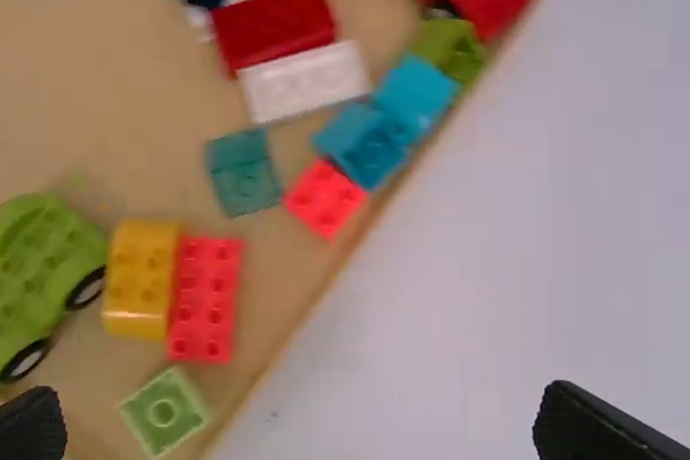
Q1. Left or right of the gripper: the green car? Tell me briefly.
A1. The green car? left.

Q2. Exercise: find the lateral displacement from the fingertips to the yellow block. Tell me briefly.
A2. Around 7.9 centimetres to the left.

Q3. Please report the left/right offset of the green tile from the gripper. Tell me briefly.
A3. Probably 6.5 centimetres to the left.

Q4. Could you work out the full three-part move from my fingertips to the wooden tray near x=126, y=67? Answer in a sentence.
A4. The wooden tray is 10.1 centimetres to the left, 3.5 centimetres up and 22.6 centimetres forward.

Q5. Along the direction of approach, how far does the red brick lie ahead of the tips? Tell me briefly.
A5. About 14.2 centimetres.

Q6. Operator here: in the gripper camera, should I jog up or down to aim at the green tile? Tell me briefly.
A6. Go down.

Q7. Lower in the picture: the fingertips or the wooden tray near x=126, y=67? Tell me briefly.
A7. In the picture, the fingertips appear lower than the wooden tray near x=126, y=67.

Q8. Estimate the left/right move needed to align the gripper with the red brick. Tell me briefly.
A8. I'd say 4.9 centimetres to the left.

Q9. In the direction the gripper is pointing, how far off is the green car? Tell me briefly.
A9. 13.5 centimetres.

